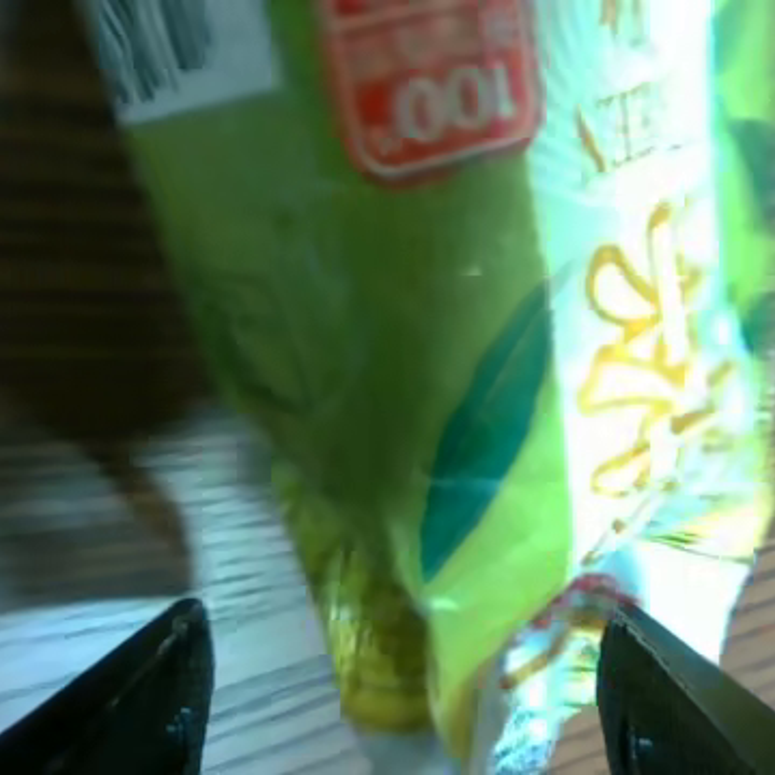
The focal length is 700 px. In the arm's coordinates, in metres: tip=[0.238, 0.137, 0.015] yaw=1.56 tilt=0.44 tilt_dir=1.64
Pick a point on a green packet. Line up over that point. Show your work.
Green packet: pixel (459, 179)
Spot straight below the gripper: (401, 640)
Gap right in the picture ≈ -0.003 m
Gap up in the picture ≈ 0.062 m
Picture right, in the arm's axes = (cos(yaw), sin(yaw)) = (cos(1.56), sin(1.56)) = (0.011, 1.000)
Picture up, in the arm's axes = (-sin(yaw), cos(yaw)) = (-1.000, 0.011)
Move = gap right × picture right + gap up × picture up = -0.003 × (0.011, 1.000) + 0.062 × (-1.000, 0.011) = (-0.062, -0.002) m
Target = tip + move = (0.238, 0.137) + (-0.062, -0.002) = (0.176, 0.135) m
Distance to move = √((-0.062)² + (-0.002)²) = 0.062 m
Already lined up (within 0.02 m)? 0.062 ≥ 0.02, so no
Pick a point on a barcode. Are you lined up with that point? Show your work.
Barcode: pixel (190, 50)
Spot straight below the gripper: (401, 640)
Gap right in the picture ≈ -0.021 m
Gap up in the picture ≈ 0.072 m
Picture right, in the arm's axes = (cos(yaw), sin(yaw)) = (cos(1.56), sin(1.56)) = (0.011, 1.000)
Picture up, in the arm's axes = (-sin(yaw), cos(yaw)) = (-1.000, 0.011)
Move = gap right × picture right + gap up × picture up = -0.021 × (0.011, 1.000) + 0.072 × (-1.000, 0.011) = (-0.072, -0.020) m
Target = tip + move = (0.238, 0.137) + (-0.072, -0.020) = (0.166, 0.117) m
Distance to move = √((-0.072)² + (-0.020)²) = 0.075 m
Lined up (within 0.02 m)? 0.075 ≥ 0.02, so no
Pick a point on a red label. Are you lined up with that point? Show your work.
Red label: pixel (405, 108)
Spot straight below the gripper: (401, 640)
Gap right in the picture ≈ -0.007 m
Gap up in the picture ≈ 0.067 m
Picture right, in the arm's axes = (cos(yaw), sin(yaw)) = (cos(1.56), sin(1.56)) = (0.011, 1.000)
Picture up, in the arm's axes = (-sin(yaw), cos(yaw)) = (-1.000, 0.011)
Move = gap right × picture right + gap up × picture up = -0.007 × (0.011, 1.000) + 0.067 × (-1.000, 0.011) = (-0.067, -0.006) m
Target = tip + move = (0.238, 0.137) + (-0.067, -0.006) = (0.171, 0.131) m
Distance to move = √((-0.067)² + (-0.006)²) = 0.067 m
Lined up (within 0.02 m)? 0.067 ≥ 0.02, so no
